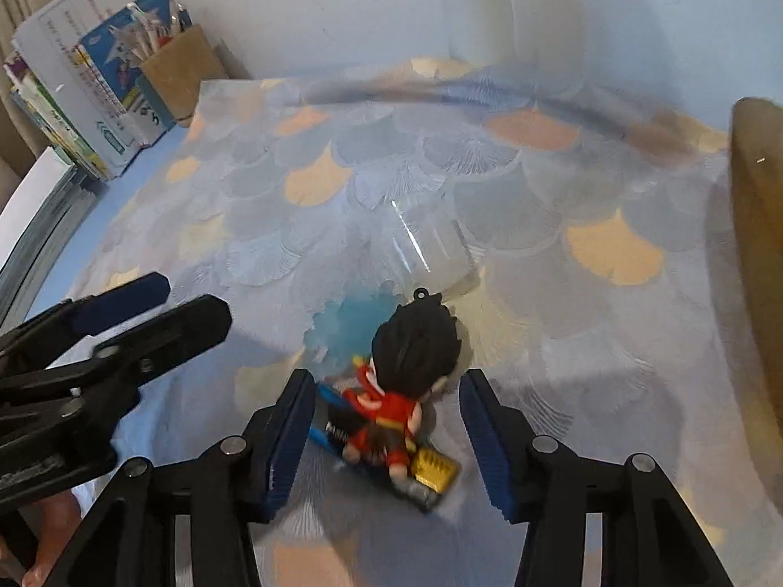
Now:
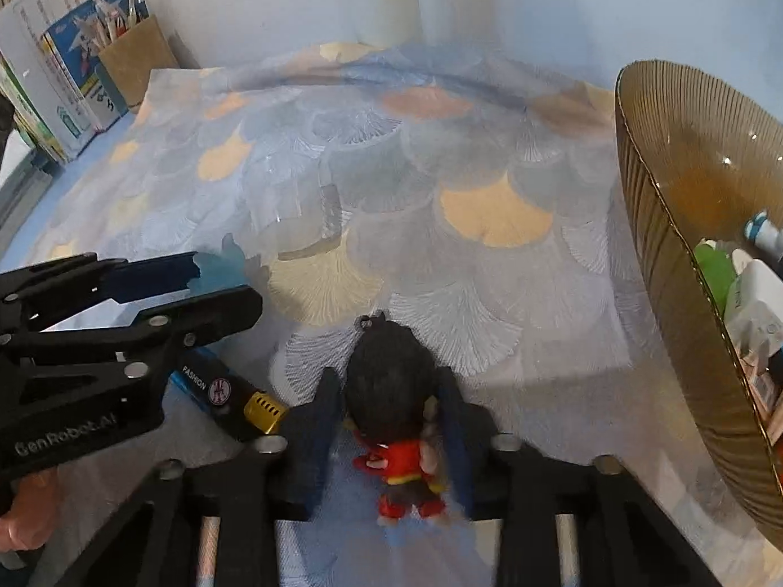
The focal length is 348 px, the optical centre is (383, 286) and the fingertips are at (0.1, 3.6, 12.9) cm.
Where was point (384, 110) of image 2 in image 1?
[495, 136]
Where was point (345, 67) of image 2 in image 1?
[445, 85]
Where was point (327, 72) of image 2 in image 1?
[422, 90]
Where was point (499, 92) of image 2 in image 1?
[600, 120]
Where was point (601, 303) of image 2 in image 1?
[708, 334]
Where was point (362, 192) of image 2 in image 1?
[492, 227]
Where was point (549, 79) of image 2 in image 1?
[643, 107]
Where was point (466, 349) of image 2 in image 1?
[612, 389]
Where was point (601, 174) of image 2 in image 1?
[693, 205]
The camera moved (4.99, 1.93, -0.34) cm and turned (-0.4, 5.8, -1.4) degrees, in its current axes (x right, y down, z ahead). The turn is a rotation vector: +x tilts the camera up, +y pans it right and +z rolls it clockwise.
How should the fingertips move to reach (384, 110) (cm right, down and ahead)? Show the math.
Match in image 1: (495, 136)
Lens distortion: too large to triangulate
Estimated depth ≈ 19.5 cm
Right of the camera ≈ 0.0 cm
Down from the camera ≈ -10.9 cm
From the fingertips = (right, down, depth) - fingertips = (0.0, -10.9, 19.5) - (0.1, 3.6, 12.9) = (-0.1, -14.5, 6.6) cm
Would the fingertips close on that exact spot? no
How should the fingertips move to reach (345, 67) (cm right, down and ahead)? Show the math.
Match in image 1: (445, 85)
Lens distortion: too large to triangulate
Estimated depth ≈ 20.8 cm
Right of the camera ≈ -2.6 cm
Down from the camera ≈ -15.4 cm
From the fingertips = (right, down, depth) - fingertips = (-2.6, -15.4, 20.8) - (0.1, 3.6, 12.9) = (-2.7, -19.0, 7.9) cm
Would the fingertips close on that exact spot? no
